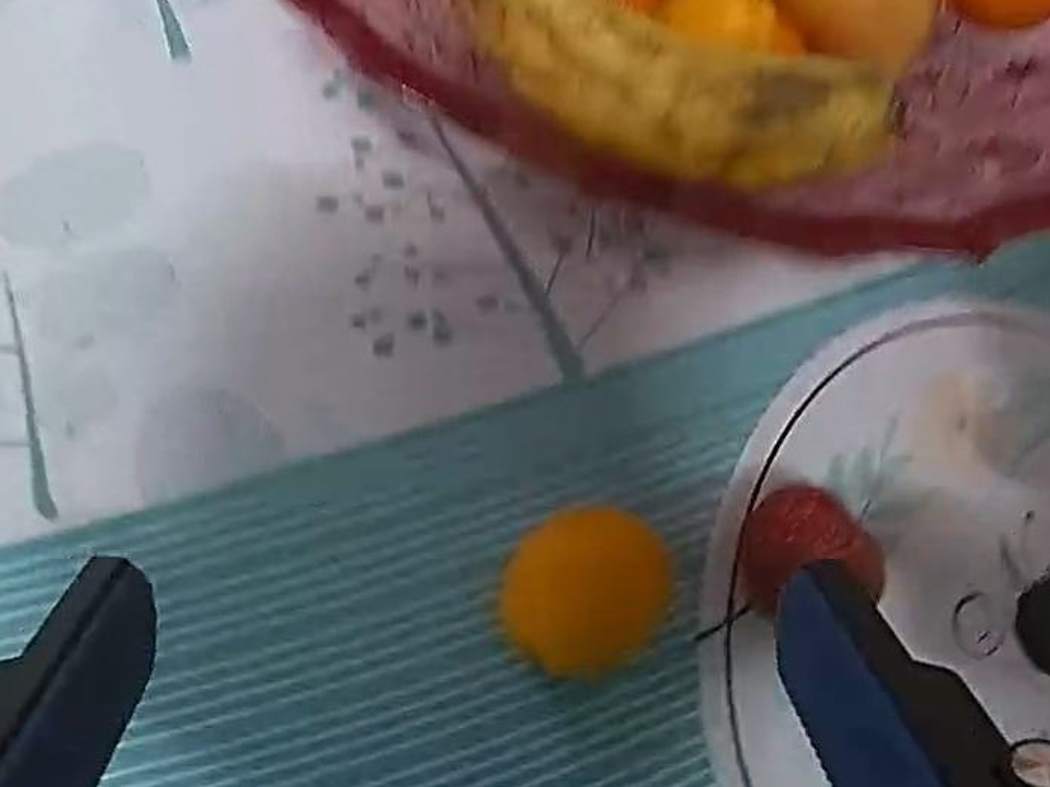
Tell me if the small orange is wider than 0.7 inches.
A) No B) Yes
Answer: B
